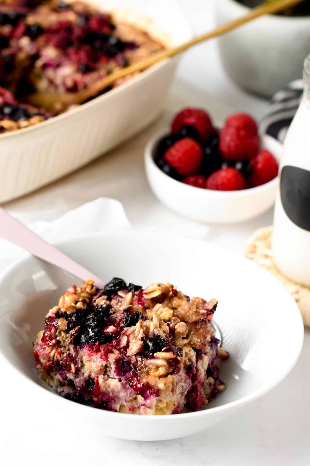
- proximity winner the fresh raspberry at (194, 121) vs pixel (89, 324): Pixel (89, 324).
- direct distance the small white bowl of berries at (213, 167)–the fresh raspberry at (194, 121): 4 cm.
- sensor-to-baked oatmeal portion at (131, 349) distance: 40 cm.
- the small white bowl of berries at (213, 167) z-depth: 56 cm.
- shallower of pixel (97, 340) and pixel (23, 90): Pixel (97, 340).
